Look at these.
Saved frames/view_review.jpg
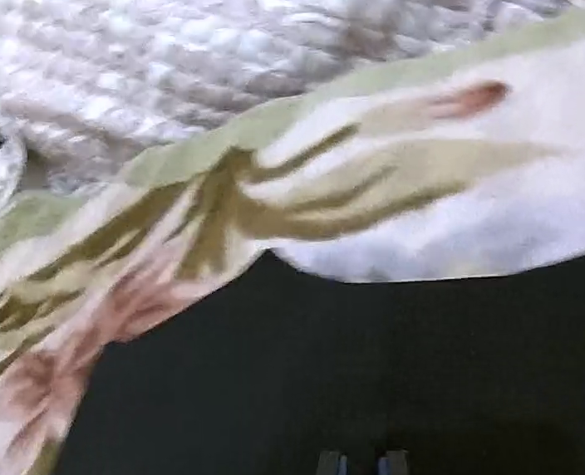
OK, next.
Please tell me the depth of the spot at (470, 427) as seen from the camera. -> ~133 mm
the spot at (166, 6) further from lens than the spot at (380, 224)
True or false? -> true
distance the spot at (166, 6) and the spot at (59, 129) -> ~211 mm
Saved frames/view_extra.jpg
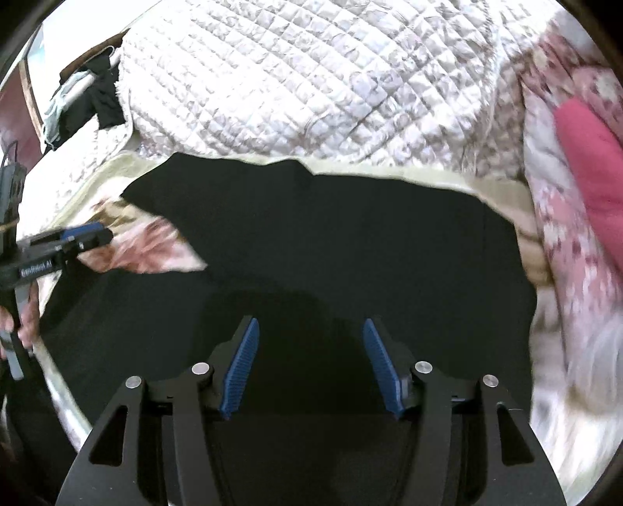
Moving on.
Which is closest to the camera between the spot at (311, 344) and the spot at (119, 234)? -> the spot at (311, 344)
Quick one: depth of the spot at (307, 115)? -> ~333 mm
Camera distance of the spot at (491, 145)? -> ~274 mm
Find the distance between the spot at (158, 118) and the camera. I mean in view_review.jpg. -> ~540 mm
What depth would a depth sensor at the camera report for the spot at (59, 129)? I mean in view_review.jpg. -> ~579 mm
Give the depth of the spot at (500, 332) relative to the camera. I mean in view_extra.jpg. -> ~140 mm
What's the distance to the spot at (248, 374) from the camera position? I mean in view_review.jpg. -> ~205 mm
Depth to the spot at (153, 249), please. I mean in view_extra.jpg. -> ~266 mm
